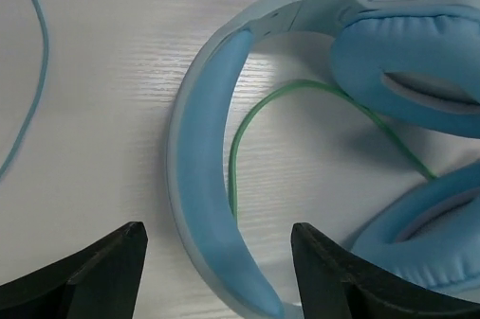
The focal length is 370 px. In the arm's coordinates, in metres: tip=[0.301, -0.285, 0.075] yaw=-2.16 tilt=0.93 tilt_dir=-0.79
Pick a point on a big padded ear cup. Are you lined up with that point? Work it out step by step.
Big padded ear cup: pixel (457, 45)
Going straight down, the gripper lands at: (203, 223)
Gap right in the picture ≈ 0.096 m
Gap up in the picture ≈ 0.074 m
Picture right, in the arm's axes = (cos(yaw), sin(yaw)) = (cos(-2.16), sin(-2.16)) = (-0.556, -0.831)
Picture up, in the arm's axes = (-sin(yaw), cos(yaw)) = (0.831, -0.556)
Move = gap right × picture right + gap up × picture up = 0.096 × (-0.556, -0.831) + 0.074 × (0.831, -0.556) = (0.008, -0.121) m
Goal = tip + move = (0.301, -0.285) + (0.008, -0.121) = (0.309, -0.406) m
Length of the move = √(0.008² + (-0.121)²) = 0.121 m
Lined up (within 0.02 m)? 0.121 ≥ 0.02, so no
